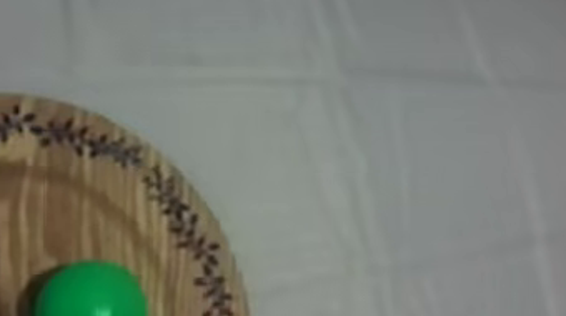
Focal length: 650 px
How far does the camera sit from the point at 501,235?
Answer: It's about 652 millimeters away.
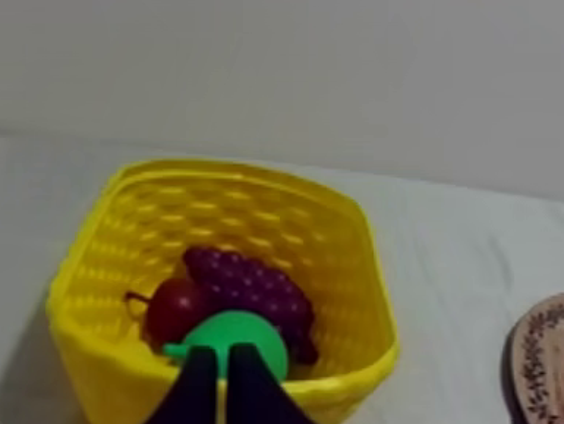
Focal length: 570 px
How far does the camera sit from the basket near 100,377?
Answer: It's about 261 millimeters away.
